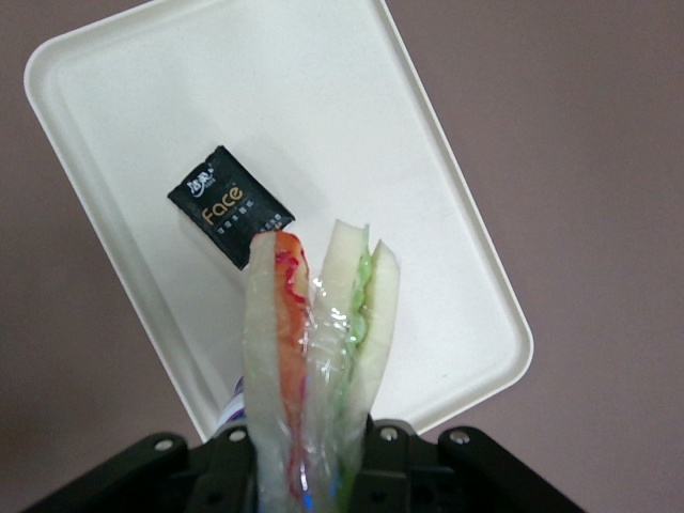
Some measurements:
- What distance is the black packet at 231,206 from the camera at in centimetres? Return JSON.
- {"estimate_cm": 28.7}
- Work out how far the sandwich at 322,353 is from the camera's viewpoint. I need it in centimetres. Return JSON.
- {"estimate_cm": 12.2}
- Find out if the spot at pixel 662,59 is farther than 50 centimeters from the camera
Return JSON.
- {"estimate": false}
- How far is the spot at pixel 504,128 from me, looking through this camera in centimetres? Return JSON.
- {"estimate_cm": 34.5}
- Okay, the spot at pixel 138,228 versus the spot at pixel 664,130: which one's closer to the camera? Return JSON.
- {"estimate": "spot at pixel 138,228"}
